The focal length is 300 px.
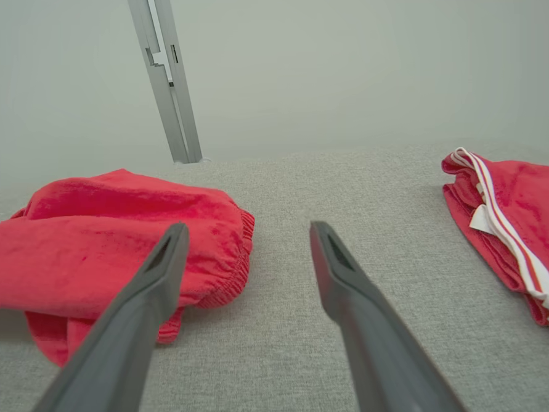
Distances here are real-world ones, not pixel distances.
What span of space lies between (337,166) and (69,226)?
0.995 ft

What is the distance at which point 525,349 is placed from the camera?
0.624ft

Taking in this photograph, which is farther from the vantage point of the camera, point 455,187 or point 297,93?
point 297,93

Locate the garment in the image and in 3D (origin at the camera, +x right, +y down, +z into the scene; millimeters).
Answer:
(89, 251), at (-117, 29, 179)

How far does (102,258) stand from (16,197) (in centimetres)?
32.4

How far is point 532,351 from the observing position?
0.621 feet

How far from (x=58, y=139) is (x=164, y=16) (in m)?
0.400

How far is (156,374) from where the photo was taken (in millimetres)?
178

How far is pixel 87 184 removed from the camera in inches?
8.47

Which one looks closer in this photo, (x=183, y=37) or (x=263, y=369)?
(x=263, y=369)

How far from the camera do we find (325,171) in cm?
38.3

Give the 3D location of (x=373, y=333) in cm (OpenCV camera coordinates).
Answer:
(2.2, 2.9, 7.1)

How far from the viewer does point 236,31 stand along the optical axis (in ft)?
1.968

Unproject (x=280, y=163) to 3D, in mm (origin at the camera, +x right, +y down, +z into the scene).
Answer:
(7, -58, 417)

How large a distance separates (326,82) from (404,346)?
2.198ft

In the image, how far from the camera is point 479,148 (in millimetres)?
424

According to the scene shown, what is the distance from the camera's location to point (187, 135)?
28.07 inches

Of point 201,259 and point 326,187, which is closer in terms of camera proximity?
point 201,259
